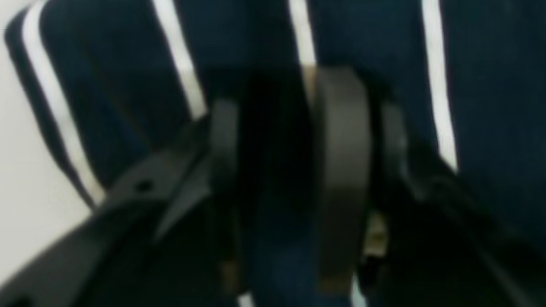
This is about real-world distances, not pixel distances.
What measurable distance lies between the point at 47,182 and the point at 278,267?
59 mm

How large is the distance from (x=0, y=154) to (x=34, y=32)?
32mm

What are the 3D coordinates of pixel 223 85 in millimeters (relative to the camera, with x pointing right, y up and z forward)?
(-10, 14, 109)

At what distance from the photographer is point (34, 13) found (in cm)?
12.0

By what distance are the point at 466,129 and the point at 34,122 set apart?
9.9cm

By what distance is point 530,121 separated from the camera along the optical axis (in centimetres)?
10.8

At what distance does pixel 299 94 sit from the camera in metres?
0.109

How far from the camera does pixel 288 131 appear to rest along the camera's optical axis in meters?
0.110

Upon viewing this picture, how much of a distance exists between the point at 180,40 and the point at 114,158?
3.0 cm

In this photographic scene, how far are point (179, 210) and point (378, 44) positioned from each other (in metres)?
0.053

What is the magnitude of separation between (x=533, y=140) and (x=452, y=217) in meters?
0.044

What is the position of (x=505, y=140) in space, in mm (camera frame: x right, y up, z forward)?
(50, 3, 109)

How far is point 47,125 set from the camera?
12.4 centimetres

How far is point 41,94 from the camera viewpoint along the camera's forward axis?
12.3 centimetres

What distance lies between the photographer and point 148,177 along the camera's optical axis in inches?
3.52

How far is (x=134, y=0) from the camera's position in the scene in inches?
4.37

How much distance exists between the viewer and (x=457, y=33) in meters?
0.105

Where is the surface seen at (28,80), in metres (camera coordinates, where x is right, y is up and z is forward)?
(-0.056, 0.017, 0.123)
